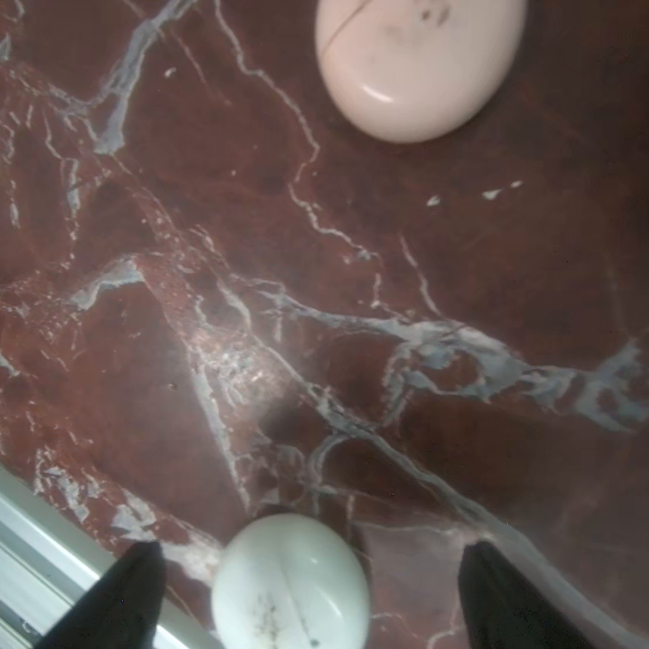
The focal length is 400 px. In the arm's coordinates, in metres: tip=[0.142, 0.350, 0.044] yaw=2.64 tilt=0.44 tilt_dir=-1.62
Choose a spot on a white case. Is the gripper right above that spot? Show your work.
White case: at (291, 601)
Going straight down, the gripper lands at: (332, 493)
Gap right in the picture ≈ -0.008 m
Gap up in the picture ≈ -0.023 m
Picture right, in the arm's axes = (cos(yaw), sin(yaw)) = (cos(2.64), sin(2.64)) = (-0.877, 0.481)
Picture up, in the arm's axes = (-sin(yaw), cos(yaw)) = (-0.481, -0.877)
Move = gap right × picture right + gap up × picture up = -0.008 × (-0.877, 0.481) + (-0.023) × (-0.481, -0.877) = (0.018, 0.016) m
Goal = tip + move = (0.142, 0.350) + (0.018, 0.016) = (0.160, 0.366) m
Distance to move = √(0.018² + 0.016²) = 0.024 m
Lined up (within 0.02 m)? 0.024 ≥ 0.02, so no
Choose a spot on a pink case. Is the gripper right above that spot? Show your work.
Pink case: at (420, 63)
Going straight down, the gripper lands at: (332, 493)
Gap right in the picture ≈ 0.023 m
Gap up in the picture ≈ 0.110 m
Picture right, in the arm's axes = (cos(yaw), sin(yaw)) = (cos(2.64), sin(2.64)) = (-0.877, 0.481)
Picture up, in the arm's axes = (-sin(yaw), cos(yaw)) = (-0.481, -0.877)
Move = gap right × picture right + gap up × picture up = 0.023 × (-0.877, 0.481) + 0.110 × (-0.481, -0.877) = (-0.073, -0.085) m
Goal = tip + move = (0.142, 0.350) + (-0.073, -0.085) = (0.069, 0.265) m
Distance to move = √((-0.073)² + (-0.085)²) = 0.112 m
Lined up (within 0.02 m)? 0.112 ≥ 0.02, so no
